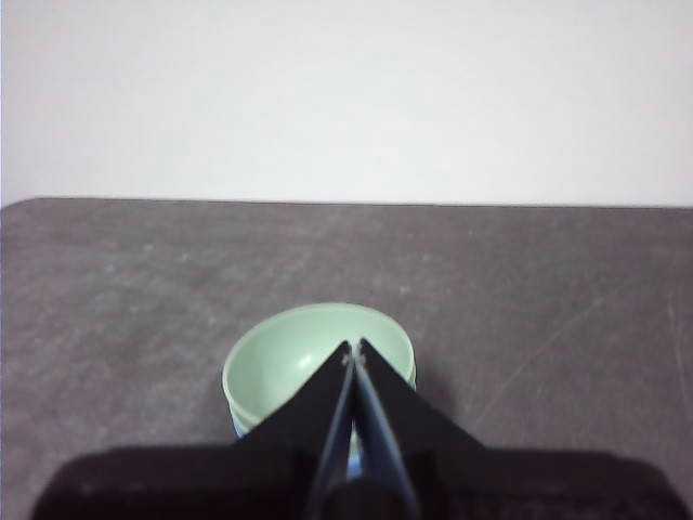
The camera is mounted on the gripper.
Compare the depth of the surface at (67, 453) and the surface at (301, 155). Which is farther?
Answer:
the surface at (301, 155)
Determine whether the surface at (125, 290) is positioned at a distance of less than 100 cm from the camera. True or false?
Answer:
true
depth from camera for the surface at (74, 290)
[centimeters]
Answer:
64.3 cm
